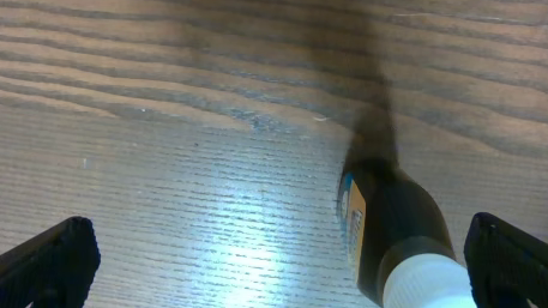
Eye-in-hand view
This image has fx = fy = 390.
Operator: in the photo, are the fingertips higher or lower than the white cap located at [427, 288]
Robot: higher
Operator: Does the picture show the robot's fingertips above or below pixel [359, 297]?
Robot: above
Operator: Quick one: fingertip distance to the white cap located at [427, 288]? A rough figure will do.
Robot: 47 millimeters
